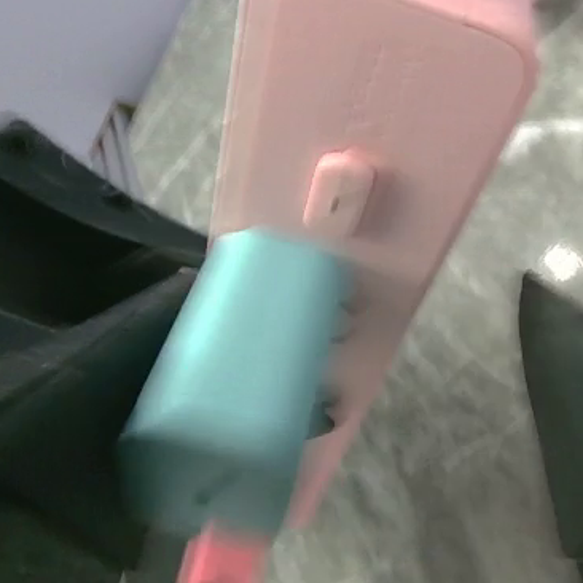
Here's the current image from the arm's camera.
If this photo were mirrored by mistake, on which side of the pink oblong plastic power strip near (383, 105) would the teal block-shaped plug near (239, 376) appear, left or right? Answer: Right.
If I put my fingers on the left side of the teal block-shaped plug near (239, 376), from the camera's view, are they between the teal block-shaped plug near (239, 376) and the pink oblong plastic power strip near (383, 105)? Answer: No.
